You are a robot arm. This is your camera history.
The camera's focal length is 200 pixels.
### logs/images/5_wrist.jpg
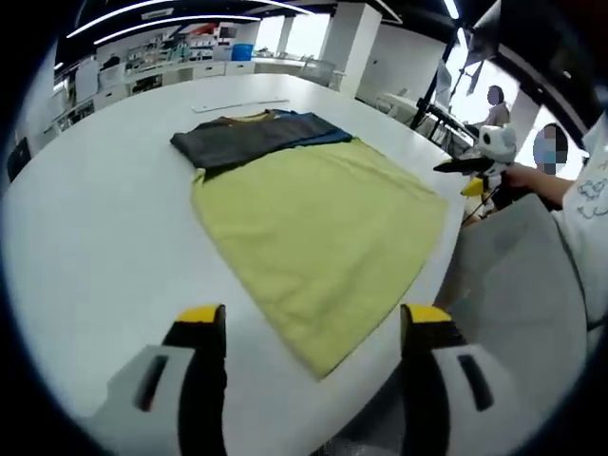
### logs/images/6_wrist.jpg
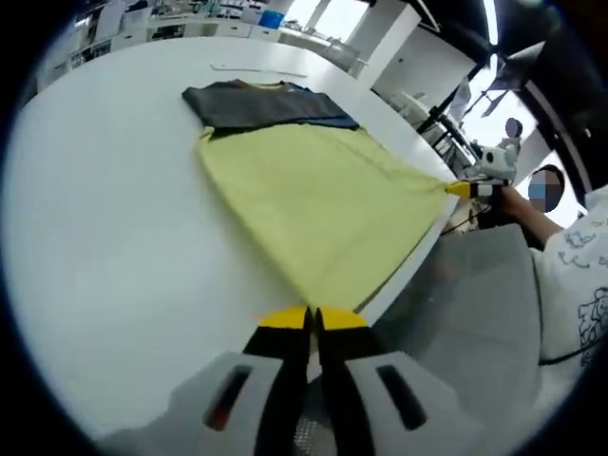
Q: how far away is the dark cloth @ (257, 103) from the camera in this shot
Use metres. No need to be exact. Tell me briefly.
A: About 0.29 metres.
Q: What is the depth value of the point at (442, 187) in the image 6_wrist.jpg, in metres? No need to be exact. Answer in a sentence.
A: The depth is 0.33 metres.
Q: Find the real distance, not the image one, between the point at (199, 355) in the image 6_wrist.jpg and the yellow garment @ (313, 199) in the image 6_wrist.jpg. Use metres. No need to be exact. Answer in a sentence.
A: I get 0.19 metres.
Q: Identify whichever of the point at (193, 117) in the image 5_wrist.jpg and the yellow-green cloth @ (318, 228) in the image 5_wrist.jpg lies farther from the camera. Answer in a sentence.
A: The point at (193, 117) in the image 5_wrist.jpg is deeper.
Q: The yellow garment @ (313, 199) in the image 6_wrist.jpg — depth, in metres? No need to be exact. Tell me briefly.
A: Depth: 0.23 metres.
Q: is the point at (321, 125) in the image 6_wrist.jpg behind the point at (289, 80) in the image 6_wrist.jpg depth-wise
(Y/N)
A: N.
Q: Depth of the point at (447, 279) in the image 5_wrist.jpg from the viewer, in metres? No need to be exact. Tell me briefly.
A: Somewhere near 0.20 metres.
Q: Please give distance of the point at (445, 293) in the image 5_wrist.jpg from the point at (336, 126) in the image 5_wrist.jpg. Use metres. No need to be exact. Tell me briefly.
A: About 0.40 metres, straight-line.
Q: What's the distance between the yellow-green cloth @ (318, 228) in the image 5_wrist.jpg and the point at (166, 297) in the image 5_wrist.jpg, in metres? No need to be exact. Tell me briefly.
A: Around 0.16 metres, point to point.
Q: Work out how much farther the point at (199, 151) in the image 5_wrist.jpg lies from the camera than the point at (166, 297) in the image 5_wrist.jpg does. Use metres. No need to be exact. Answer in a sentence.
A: My estimate is 0.13 metres.
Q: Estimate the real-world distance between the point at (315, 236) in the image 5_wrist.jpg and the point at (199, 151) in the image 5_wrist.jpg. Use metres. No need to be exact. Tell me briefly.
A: Looks like 0.21 metres.
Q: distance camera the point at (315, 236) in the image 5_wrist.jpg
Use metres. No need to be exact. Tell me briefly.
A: Roughly 0.20 metres.
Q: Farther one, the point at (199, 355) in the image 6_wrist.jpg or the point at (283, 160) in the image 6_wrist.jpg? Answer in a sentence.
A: It would be the point at (283, 160) in the image 6_wrist.jpg.
